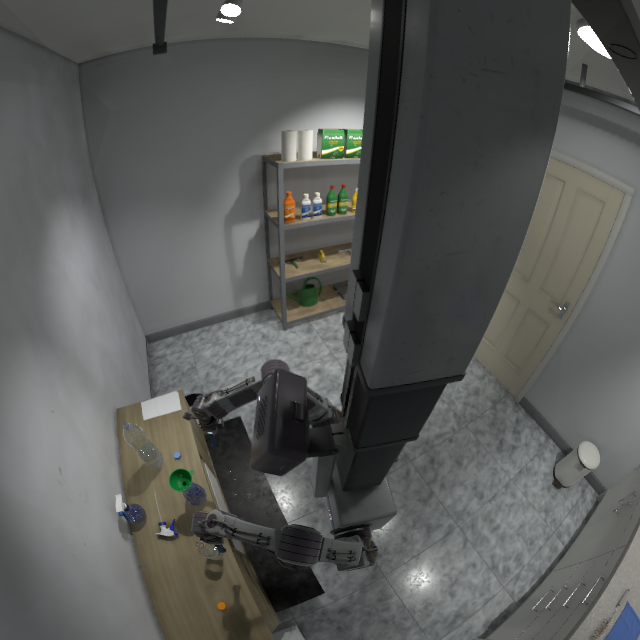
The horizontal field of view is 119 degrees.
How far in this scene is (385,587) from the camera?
1324 mm

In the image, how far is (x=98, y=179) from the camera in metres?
1.714

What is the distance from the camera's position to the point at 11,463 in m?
0.412

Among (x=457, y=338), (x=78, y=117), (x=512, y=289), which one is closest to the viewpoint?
(x=457, y=338)

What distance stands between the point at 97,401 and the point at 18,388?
24.73 inches

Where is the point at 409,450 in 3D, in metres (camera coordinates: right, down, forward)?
(0.660, 0.963, 2.075)

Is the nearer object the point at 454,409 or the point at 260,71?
the point at 260,71

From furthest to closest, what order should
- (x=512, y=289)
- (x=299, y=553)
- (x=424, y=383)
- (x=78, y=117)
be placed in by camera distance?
(x=512, y=289) > (x=78, y=117) > (x=299, y=553) > (x=424, y=383)

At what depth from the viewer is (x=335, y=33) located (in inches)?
58.60

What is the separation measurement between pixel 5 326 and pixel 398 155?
1020 millimetres

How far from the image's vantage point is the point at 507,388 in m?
2.485

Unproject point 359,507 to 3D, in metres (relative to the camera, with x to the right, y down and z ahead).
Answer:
(0.102, 0.486, 0.696)

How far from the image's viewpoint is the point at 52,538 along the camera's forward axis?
1.397 ft

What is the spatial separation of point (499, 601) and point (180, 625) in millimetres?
1856

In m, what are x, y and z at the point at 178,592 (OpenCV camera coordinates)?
(-0.519, 1.000, 0.733)

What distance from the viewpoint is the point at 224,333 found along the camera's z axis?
294.9 centimetres

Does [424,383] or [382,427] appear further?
[382,427]

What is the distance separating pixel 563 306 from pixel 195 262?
3040 mm

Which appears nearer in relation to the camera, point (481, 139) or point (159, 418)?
point (481, 139)

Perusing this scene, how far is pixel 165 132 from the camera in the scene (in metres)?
1.772

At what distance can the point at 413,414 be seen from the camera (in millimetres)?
477

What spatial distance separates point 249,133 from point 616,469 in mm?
3989

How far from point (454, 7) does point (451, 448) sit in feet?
8.091
